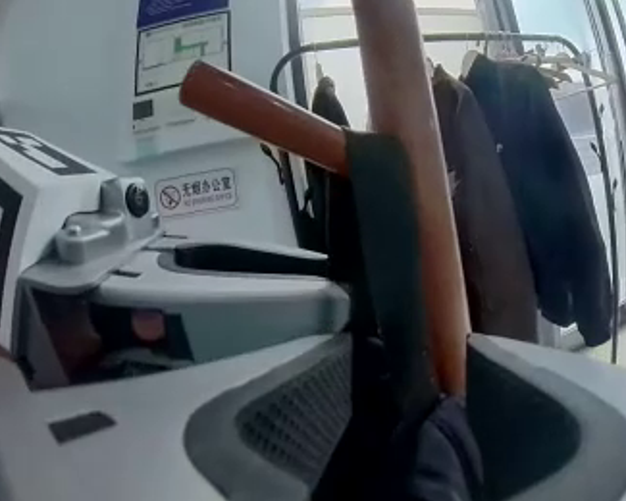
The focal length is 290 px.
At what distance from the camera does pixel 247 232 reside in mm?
822

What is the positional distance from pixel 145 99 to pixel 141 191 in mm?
808

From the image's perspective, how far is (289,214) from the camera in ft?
2.575

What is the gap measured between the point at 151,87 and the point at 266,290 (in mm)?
900

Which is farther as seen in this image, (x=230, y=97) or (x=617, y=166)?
(x=617, y=166)

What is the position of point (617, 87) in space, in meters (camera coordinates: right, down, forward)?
(1.625, -0.867, 0.848)

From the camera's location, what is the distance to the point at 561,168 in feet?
1.392

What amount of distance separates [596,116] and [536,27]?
0.751m

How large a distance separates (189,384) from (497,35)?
101.1 cm

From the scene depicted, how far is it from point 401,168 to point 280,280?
7.1 cm

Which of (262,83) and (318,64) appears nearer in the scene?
(318,64)

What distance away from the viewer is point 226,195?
0.813 metres

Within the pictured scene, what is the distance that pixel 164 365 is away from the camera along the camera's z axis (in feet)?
0.401

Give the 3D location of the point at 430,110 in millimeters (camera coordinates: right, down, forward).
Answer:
(50, -63, 113)

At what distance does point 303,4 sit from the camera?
3.211 feet

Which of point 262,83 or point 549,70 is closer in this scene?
point 549,70

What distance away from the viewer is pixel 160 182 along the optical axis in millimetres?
827

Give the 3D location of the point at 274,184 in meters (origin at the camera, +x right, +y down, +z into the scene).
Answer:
(-0.106, -0.172, 0.779)

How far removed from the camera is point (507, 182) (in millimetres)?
502

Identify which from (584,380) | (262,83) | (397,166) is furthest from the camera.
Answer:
(262,83)

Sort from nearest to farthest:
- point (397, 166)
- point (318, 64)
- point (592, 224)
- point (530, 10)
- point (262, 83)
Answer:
point (397, 166) < point (592, 224) < point (318, 64) < point (262, 83) < point (530, 10)

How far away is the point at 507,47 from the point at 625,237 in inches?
55.69

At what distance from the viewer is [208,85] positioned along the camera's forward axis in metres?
0.092
